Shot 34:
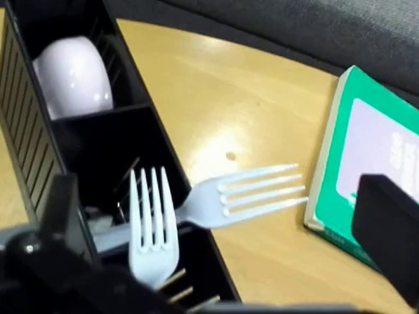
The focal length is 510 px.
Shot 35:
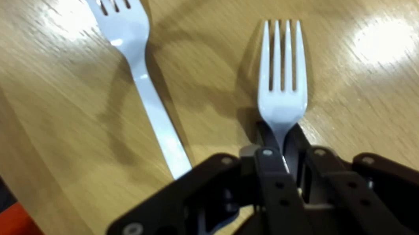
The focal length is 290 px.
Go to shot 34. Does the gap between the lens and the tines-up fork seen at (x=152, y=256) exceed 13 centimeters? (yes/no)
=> yes
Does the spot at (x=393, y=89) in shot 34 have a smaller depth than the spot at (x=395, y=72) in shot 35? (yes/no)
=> no
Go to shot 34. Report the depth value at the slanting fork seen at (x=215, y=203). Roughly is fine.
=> 25 centimeters
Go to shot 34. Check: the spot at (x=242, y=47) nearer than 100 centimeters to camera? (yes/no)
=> yes
